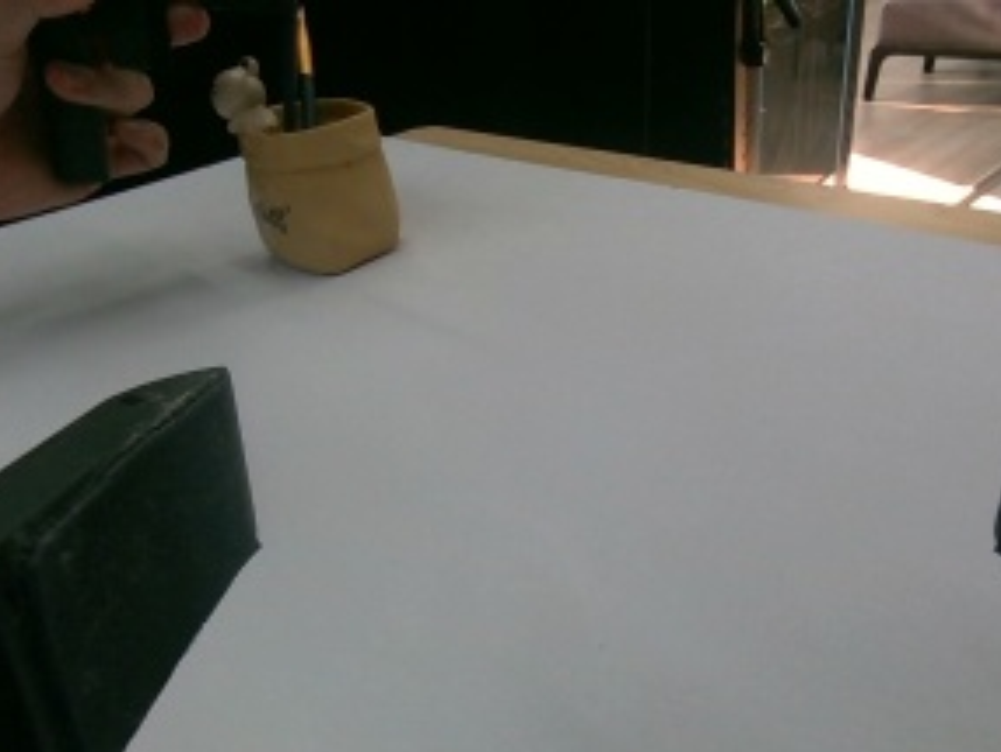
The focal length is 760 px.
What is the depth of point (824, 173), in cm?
200.0
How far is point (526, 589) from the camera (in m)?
0.21
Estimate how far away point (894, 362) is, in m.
0.28
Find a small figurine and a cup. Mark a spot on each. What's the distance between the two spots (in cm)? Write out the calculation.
Small figurine: at (243, 110), depth ~ 39.0 cm
Cup: at (323, 204), depth ~ 39.2 cm
Gap across the image ~ 6.4 cm
Depth gap = 39.2 - 39.0 = 0.2 cm
Straight-line distance = sqrt(gap across the image**2 + depth gap**2) = sqrt(6.4**2 + 0.2**2) = 6.4 cm
